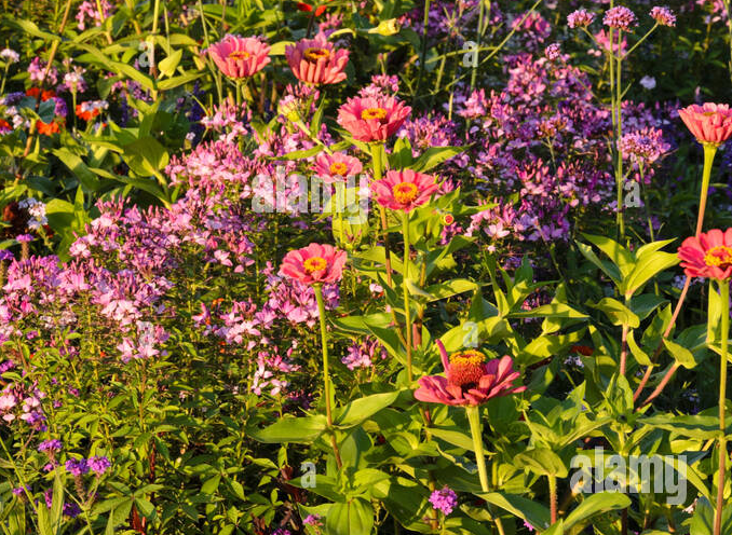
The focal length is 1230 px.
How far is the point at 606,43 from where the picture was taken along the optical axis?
4.30m

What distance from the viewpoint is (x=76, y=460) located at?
2.90m

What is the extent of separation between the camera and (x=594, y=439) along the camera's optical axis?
301 centimetres

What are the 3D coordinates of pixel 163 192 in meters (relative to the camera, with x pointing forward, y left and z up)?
(3.76, 0.63, 0.23)

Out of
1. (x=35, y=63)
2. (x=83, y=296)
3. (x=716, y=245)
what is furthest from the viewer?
(x=35, y=63)

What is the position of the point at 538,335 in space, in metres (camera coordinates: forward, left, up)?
(3.37, -0.47, -0.19)

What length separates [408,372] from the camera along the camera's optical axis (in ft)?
9.43

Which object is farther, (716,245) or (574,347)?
(574,347)

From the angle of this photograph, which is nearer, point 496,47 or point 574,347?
point 574,347

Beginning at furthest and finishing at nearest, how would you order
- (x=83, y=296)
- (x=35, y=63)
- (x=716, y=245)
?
1. (x=35, y=63)
2. (x=83, y=296)
3. (x=716, y=245)

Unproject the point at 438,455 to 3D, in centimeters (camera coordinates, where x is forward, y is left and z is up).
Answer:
(296, -17, -45)

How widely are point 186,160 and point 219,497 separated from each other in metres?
0.95

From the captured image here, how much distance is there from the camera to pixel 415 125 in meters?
3.51

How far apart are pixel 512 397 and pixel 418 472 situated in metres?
0.28

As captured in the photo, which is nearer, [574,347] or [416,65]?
[574,347]

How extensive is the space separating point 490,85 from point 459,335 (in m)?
2.00

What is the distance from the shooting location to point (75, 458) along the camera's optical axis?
2.91 meters

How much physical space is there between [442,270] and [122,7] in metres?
1.96

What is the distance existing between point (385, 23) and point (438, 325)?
132 centimetres

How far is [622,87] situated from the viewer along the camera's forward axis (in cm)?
483

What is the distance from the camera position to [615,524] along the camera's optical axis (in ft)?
9.37

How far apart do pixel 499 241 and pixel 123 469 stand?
1.19 metres

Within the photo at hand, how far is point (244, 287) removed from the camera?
3.20 metres
